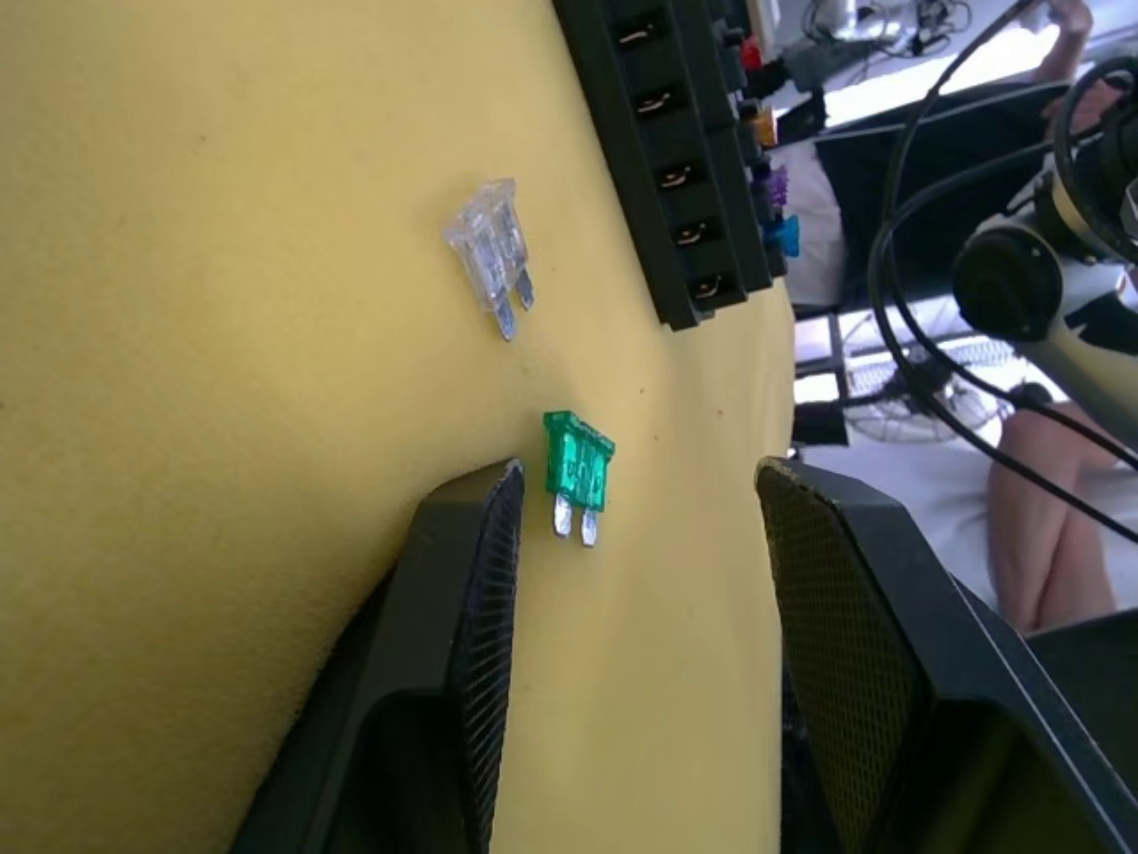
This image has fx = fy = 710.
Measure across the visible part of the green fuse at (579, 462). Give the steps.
Physical span ≈ 2.4 cm
Endpoints: (577, 415), (584, 545)
Span in pixels = sqrt((584 - 577)^2 + (545 - 415)^2) = 130 px
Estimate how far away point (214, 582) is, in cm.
6.3
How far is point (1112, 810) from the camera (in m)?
0.050
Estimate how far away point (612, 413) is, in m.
0.159
